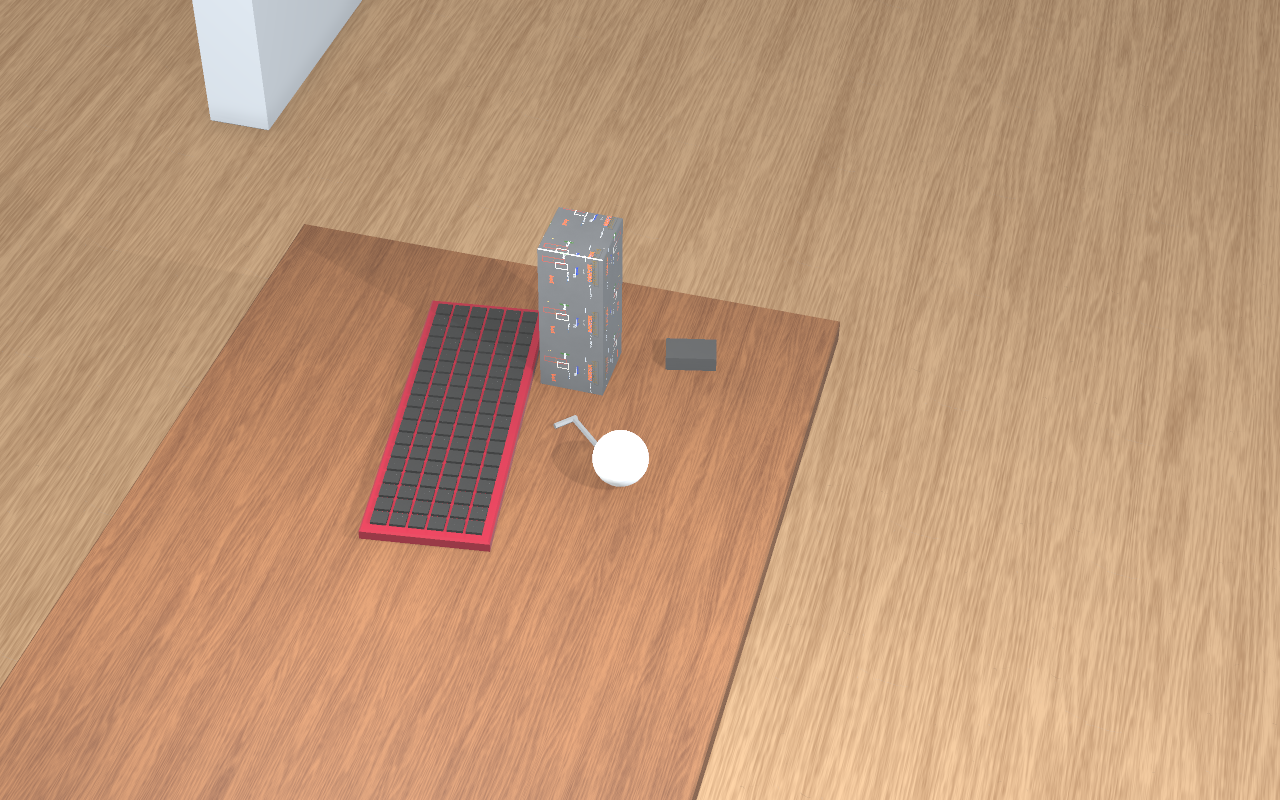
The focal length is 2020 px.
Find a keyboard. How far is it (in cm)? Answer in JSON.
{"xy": [455, 428], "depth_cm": 207.4}
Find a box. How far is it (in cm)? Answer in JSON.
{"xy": [580, 300], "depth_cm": 206.0}
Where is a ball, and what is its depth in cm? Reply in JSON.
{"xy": [620, 458], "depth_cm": 200.0}
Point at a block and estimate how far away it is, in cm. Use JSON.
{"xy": [691, 354], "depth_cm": 216.6}
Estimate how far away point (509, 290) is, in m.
2.268
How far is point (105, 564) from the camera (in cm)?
195.0
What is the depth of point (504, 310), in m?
2.220
